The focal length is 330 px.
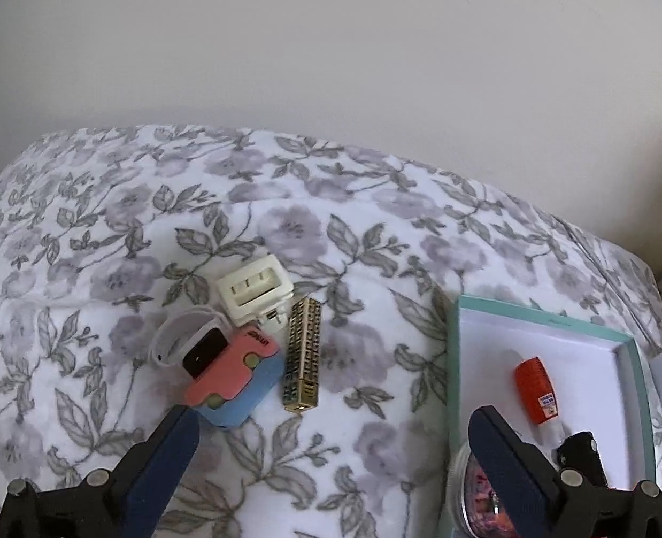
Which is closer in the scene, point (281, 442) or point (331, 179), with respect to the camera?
point (281, 442)

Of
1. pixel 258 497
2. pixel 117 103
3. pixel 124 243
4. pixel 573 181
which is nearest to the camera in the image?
pixel 258 497

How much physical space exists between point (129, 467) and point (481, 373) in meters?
0.24

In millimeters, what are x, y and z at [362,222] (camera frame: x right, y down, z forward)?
(31, -47, 324)

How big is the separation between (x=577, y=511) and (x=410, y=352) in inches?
7.76

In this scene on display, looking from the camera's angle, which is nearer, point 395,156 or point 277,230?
point 277,230

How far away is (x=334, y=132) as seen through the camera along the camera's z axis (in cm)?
42.6

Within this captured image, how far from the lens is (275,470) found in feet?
0.58

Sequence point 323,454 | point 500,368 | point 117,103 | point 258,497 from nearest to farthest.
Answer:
1. point 258,497
2. point 323,454
3. point 500,368
4. point 117,103

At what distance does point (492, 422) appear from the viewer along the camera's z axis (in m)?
0.09

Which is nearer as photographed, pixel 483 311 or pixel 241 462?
pixel 241 462

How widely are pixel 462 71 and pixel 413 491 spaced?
0.43 metres

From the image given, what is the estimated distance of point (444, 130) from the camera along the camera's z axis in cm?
38.5

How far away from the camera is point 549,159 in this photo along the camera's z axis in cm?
36.0

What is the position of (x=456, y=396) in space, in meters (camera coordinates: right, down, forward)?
(0.083, 0.082, 0.194)

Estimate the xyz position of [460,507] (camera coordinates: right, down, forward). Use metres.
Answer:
(0.070, 0.124, 0.130)

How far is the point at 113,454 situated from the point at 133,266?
0.565 feet

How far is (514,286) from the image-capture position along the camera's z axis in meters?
0.29

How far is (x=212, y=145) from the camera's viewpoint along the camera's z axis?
40.9 cm

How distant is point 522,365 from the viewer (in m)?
0.22

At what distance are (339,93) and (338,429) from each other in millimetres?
387

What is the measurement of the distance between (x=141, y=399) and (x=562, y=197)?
54.9 cm

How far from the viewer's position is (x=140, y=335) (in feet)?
0.75
